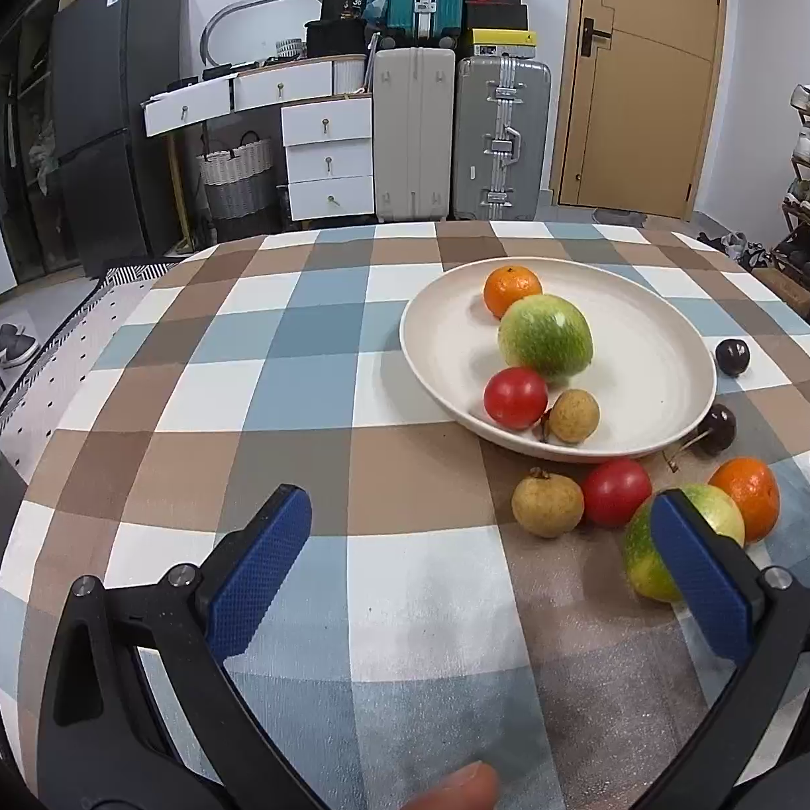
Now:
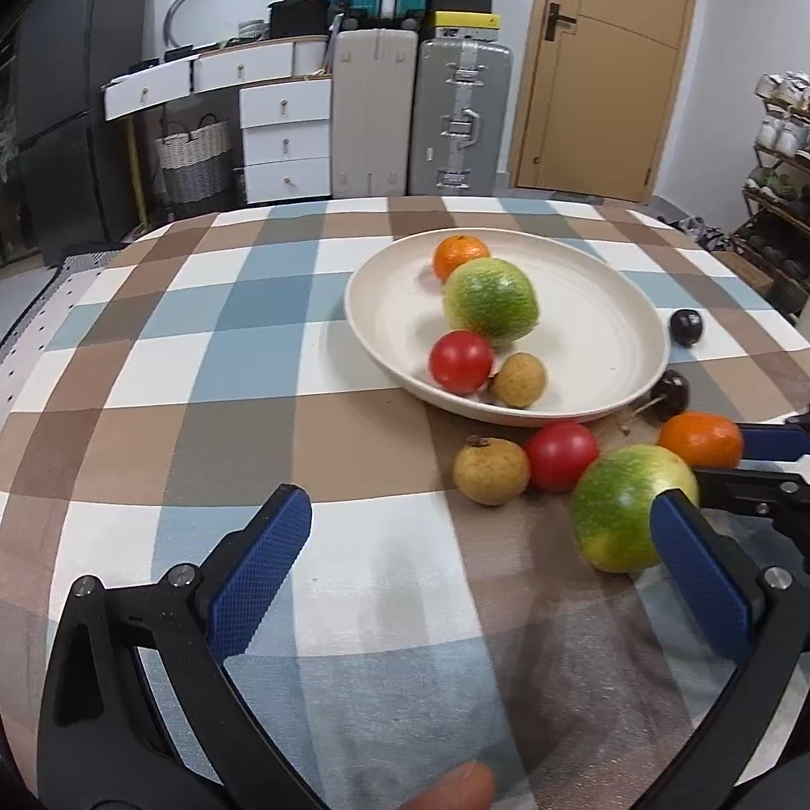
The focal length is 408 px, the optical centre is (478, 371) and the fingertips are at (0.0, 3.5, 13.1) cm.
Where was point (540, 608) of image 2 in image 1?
[587, 639]
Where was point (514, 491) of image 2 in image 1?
[570, 524]
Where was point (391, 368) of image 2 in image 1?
[445, 402]
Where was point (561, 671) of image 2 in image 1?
[602, 698]
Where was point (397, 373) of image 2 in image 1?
[451, 408]
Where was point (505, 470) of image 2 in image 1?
[563, 502]
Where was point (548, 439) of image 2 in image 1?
[603, 477]
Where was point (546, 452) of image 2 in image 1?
[601, 489]
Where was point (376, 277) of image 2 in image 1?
[429, 308]
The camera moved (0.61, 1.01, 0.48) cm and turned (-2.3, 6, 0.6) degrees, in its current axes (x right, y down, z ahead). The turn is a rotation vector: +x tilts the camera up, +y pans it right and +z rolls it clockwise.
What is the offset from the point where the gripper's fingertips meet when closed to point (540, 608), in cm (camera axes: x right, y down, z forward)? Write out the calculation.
Same point in image 1: (587, 639)
Lens distortion: too large to triangulate
Depth ~ 13.7 cm
Right of the camera ~ 2.4 cm
Down from the camera ~ 9.2 cm
From the fingertips = (right, down, depth) - fingertips = (2.4, 9.2, 13.7) - (0.0, 3.5, 13.1) = (2.4, 5.7, 0.6) cm
Would closing now pinch that exact spot? no
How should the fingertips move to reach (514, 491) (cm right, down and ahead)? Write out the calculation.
Same point in image 1: (570, 524)
Lens distortion: too large to triangulate
Depth ~ 16.3 cm
Right of the camera = (x - centre x) * depth / focal length = (514 - 478) * 16.3 / 408 = 1.4 cm
Down from the camera = (y - centre y) * depth / focal length = (491 - 371) * 16.3 / 408 = 4.8 cm
From the fingertips = (right, down, depth) - fingertips = (1.4, 4.8, 16.3) - (0.0, 3.5, 13.1) = (1.4, 1.3, 3.2) cm
Would closing now pinch that exact spot? no
